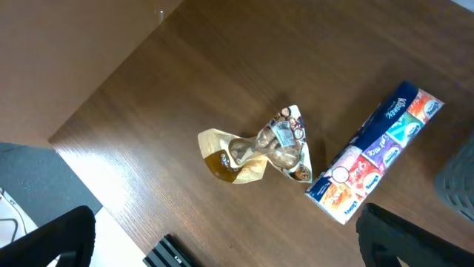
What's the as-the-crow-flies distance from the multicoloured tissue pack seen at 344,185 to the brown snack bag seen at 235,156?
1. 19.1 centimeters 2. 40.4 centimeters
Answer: 1. 19.1 centimeters
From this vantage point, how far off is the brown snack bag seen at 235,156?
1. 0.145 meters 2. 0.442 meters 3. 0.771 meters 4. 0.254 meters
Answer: 2. 0.442 meters
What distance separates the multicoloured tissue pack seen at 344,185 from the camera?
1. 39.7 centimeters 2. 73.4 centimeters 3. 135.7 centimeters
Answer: 1. 39.7 centimeters
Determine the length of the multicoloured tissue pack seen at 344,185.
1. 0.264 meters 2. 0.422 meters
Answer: 1. 0.264 meters
